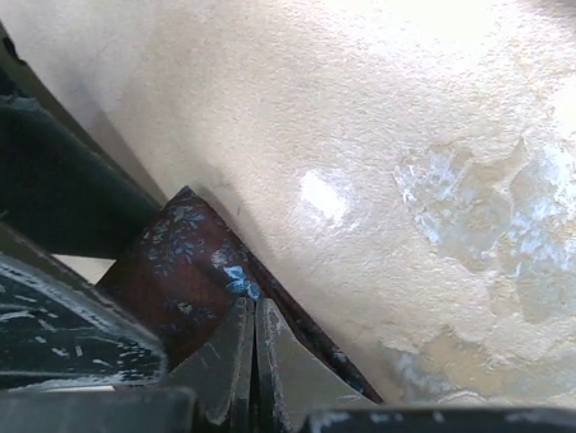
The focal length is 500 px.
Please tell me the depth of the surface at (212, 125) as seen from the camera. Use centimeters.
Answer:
around 16.6 centimeters
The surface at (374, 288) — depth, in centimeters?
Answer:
around 14.8 centimeters
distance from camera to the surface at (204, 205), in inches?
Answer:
around 6.2 inches
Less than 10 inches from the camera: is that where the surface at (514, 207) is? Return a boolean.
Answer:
true
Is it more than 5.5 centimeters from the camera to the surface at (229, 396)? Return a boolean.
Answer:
true
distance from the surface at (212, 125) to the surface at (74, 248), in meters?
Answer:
around 0.063 meters
